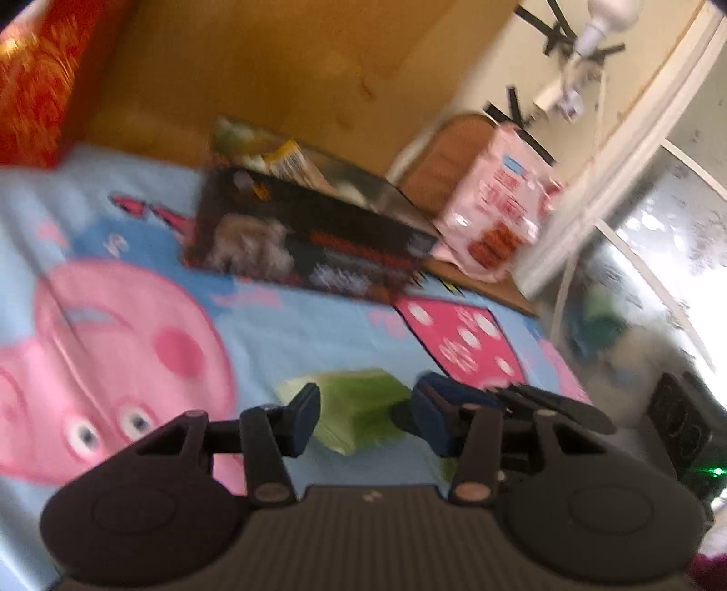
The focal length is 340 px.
Which is the closer of the two, pixel (368, 453) or pixel (365, 124)?
=> pixel (368, 453)
How far is pixel (311, 319) from where the picture was taken in centimetres? Leave out the unit.
=> 24.8
How far is pixel (328, 221) to pixel (368, 453) in centimetres? Leave out the unit.
=> 15.5
Where along the depth axis is pixel (146, 229), counting from the camera in centimetres? Leave out the unit.
=> 20.8
i need the depth for pixel (430, 85)
(in centimetres) Leave out the unit.
=> 36.0
